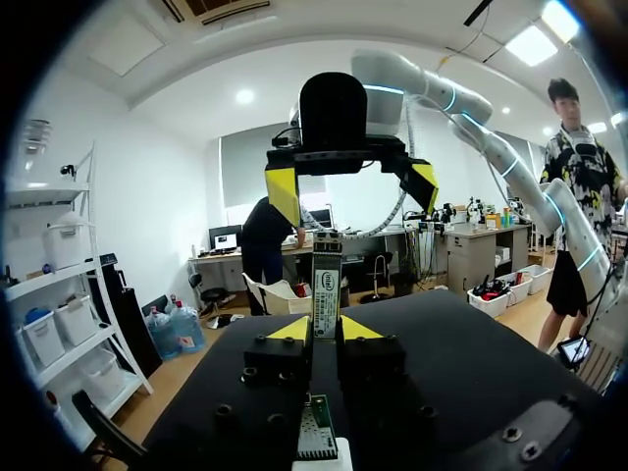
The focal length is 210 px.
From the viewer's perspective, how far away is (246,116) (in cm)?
239.5

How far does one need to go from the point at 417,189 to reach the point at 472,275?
6.305 feet

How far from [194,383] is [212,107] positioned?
2778 mm

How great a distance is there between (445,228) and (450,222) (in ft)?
0.473

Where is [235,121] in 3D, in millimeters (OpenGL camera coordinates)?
(-1276, 1735, -2458)

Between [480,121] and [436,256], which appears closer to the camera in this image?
[480,121]

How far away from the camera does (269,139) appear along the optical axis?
112.78 inches

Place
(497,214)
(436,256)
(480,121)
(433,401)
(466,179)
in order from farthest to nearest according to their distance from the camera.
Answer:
1. (466,179)
2. (436,256)
3. (497,214)
4. (480,121)
5. (433,401)

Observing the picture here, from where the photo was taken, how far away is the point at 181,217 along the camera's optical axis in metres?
2.273

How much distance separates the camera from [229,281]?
3.020 m

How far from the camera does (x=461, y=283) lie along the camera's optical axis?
5.297ft

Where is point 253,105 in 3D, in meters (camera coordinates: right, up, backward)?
(-0.904, 1.744, -2.154)

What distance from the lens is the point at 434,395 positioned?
212 mm

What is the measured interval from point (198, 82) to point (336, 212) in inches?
96.09

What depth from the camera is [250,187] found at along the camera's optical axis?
9.725 ft

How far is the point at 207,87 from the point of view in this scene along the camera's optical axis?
4.903 feet

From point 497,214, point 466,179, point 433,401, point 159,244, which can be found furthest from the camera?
point 466,179

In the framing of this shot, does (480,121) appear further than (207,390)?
Yes

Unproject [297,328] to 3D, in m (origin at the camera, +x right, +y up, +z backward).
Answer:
(-0.013, -0.045, -0.098)

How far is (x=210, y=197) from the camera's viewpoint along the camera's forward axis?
9.680 ft

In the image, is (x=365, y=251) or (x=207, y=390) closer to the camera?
(x=207, y=390)

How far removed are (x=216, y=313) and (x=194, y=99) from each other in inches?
103.75

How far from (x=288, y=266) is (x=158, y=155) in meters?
2.347
